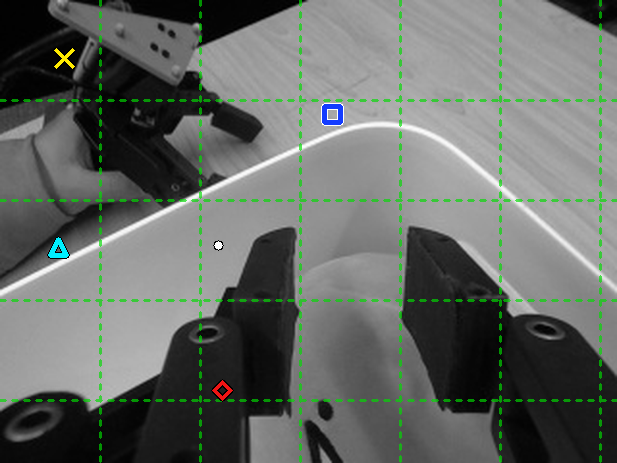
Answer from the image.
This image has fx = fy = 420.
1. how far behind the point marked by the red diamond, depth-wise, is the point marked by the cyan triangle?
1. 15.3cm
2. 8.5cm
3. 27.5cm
3
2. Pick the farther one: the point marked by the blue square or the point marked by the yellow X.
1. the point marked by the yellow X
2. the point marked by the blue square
1
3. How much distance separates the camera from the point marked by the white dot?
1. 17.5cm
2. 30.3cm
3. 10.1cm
1
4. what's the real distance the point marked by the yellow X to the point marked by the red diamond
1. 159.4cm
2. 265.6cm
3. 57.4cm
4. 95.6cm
1
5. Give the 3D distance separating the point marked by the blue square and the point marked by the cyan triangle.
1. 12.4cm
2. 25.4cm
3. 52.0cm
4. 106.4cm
2
